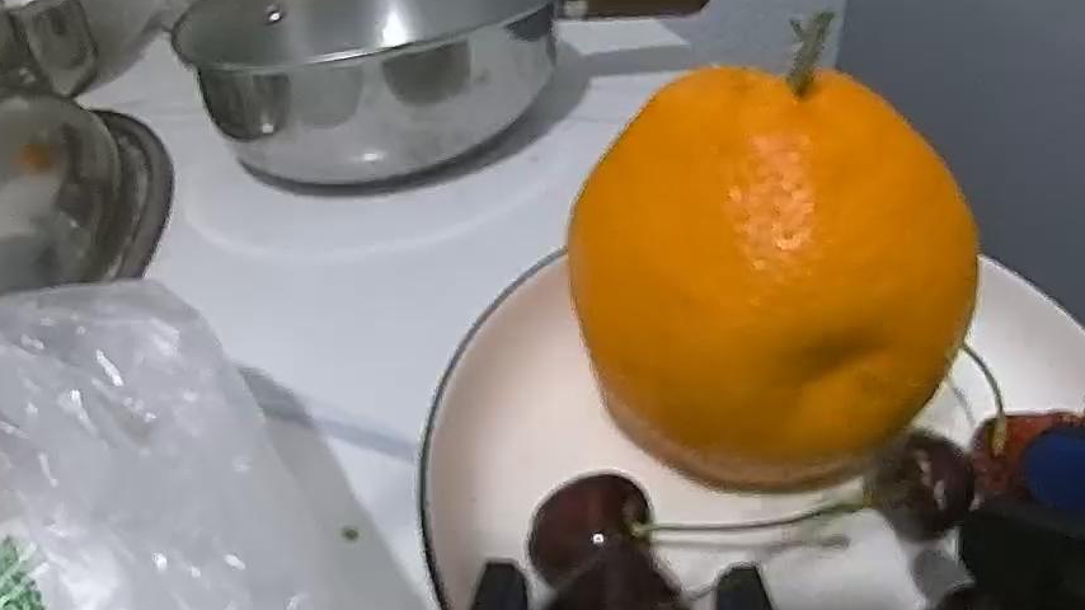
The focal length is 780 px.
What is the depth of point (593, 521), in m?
0.155
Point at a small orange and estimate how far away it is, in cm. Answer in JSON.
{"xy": [770, 242], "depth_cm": 13.6}
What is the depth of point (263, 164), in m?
0.278
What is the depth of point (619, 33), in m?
0.399
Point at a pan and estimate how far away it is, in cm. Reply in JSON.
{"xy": [381, 52], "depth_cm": 23.8}
